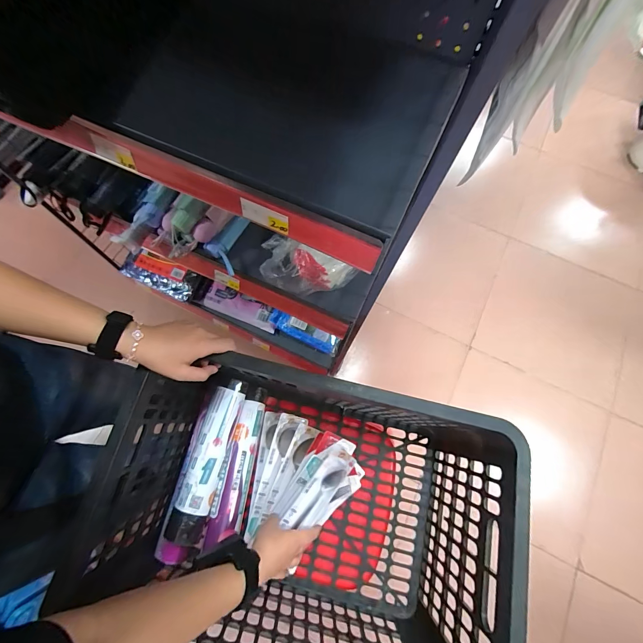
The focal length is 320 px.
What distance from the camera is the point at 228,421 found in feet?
1.783

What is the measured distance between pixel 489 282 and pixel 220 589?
4.305 ft

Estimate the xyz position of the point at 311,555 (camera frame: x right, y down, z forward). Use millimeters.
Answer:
(-19, 409, 580)

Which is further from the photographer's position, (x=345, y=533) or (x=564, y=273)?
(x=564, y=273)

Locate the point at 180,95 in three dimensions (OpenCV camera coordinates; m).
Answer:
(-0.185, -0.296, 0.409)

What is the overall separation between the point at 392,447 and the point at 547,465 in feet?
2.702

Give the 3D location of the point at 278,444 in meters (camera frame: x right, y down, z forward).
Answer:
(-0.080, 0.223, 0.599)

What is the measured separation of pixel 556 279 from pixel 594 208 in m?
0.581

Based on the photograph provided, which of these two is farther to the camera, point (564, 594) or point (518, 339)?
point (518, 339)

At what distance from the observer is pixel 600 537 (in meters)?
1.064

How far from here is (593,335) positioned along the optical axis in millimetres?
1232

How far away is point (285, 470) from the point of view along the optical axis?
0.590 m

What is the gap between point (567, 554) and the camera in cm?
104.2

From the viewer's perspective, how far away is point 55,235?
57.92 inches

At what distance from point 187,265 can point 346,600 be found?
69.4cm

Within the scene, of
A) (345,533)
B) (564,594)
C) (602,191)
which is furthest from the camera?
(602,191)

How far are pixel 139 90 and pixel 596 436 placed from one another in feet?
5.070

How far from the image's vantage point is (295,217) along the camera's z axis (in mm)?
345

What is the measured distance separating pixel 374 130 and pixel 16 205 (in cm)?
174.2

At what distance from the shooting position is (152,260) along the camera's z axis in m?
1.012

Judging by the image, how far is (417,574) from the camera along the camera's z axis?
571mm

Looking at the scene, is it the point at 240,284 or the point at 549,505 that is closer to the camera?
the point at 240,284

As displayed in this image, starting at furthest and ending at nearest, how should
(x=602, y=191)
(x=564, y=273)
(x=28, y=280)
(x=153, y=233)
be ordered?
(x=602, y=191)
(x=564, y=273)
(x=153, y=233)
(x=28, y=280)
